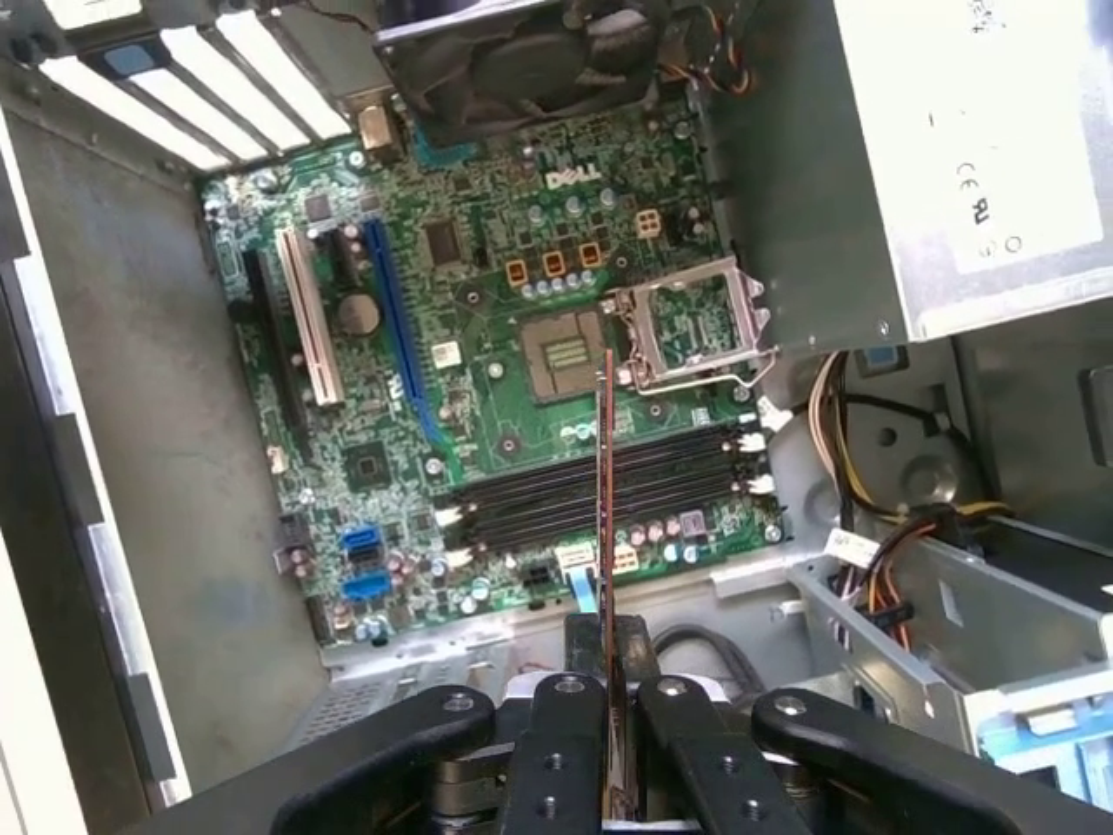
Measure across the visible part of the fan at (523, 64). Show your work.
Real span ≈ 9.1 cm
Endpoints: (400, 93), (659, 33)
Span in the image = √((659 − 400)² + (93 − 33)²) = 266 px
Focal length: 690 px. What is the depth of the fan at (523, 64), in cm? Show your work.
Distance = focal length × real span ÷ span in the image = 690 × 9.1 ÷ 266 = 23.6 cm
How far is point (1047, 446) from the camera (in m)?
0.291
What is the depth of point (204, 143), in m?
0.308
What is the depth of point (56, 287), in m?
0.231
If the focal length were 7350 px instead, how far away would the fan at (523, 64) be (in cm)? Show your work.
Distance = focal length × real span ÷ span in the image = 7350 × 9.1 ÷ 266 = 251.4 cm
